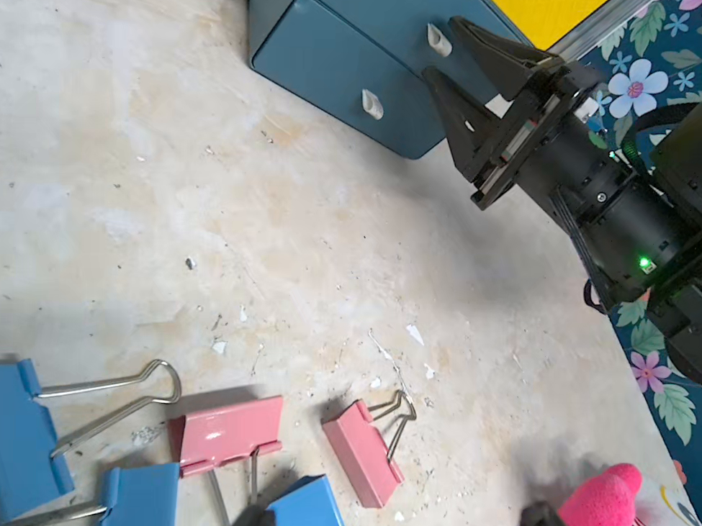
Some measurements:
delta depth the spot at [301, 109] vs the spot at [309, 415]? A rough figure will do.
12 cm

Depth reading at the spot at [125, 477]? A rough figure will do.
21 cm

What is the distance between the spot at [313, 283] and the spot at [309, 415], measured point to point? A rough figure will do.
8 cm

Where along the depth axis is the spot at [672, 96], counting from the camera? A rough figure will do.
68 cm

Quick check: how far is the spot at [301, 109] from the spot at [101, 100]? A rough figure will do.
16 cm

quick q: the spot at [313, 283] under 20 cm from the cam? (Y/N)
N

